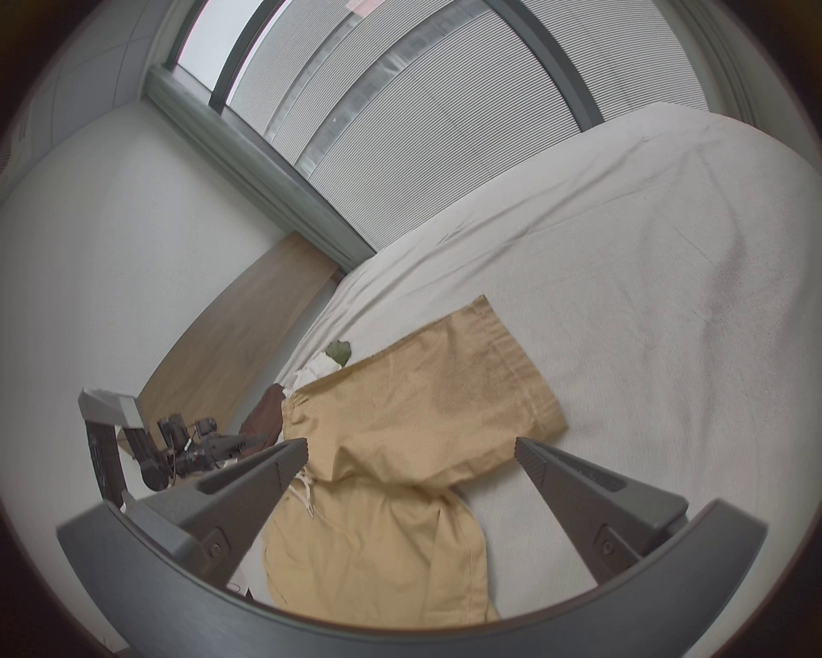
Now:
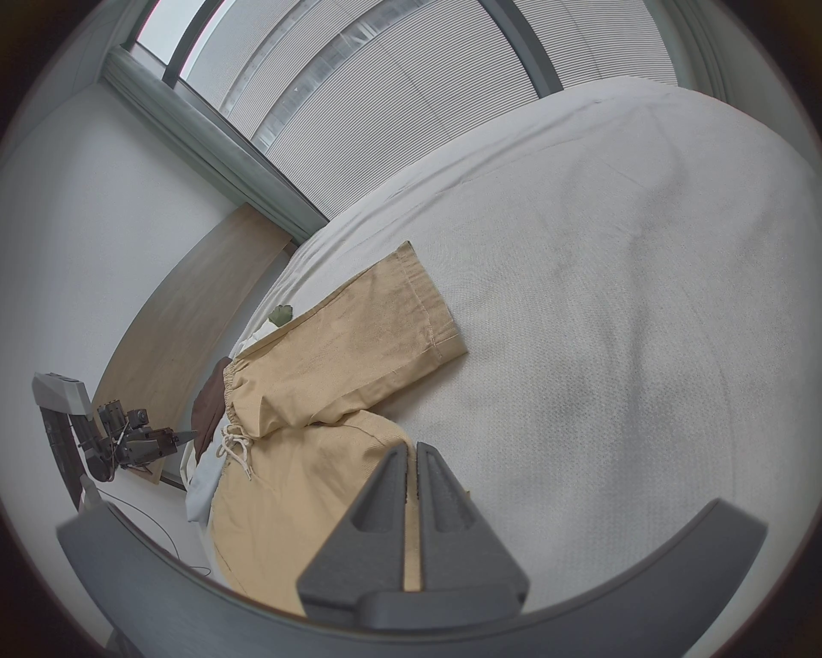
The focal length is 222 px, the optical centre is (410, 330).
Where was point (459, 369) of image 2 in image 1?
[560, 442]
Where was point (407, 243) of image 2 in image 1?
[483, 297]
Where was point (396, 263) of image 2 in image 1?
[474, 319]
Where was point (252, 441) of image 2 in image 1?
[315, 480]
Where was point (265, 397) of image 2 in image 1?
[343, 449]
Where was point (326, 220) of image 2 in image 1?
[373, 251]
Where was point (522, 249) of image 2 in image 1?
[610, 325]
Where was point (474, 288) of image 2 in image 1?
[567, 361]
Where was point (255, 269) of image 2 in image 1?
[304, 296]
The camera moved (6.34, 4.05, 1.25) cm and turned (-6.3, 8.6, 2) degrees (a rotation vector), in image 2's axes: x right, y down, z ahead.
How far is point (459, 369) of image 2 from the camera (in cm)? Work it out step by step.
Match in image 1: (560, 442)
Lens distortion: too large to triangulate
Depth by eye: about 15.4 cm
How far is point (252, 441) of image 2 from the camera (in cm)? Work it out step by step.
Match in image 1: (315, 480)
Lens distortion: too large to triangulate
Depth by eye: about 29.2 cm
